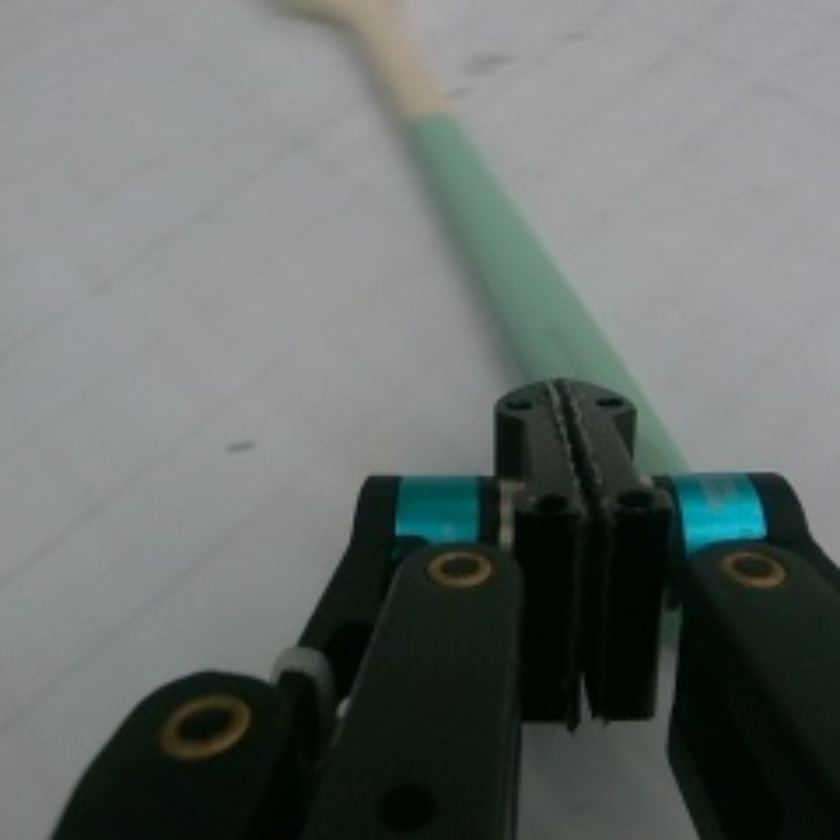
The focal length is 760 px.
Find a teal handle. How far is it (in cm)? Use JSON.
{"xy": [554, 337], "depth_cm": 12.6}
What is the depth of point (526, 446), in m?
0.085
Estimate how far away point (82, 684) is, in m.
0.107
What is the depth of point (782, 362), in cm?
11.9
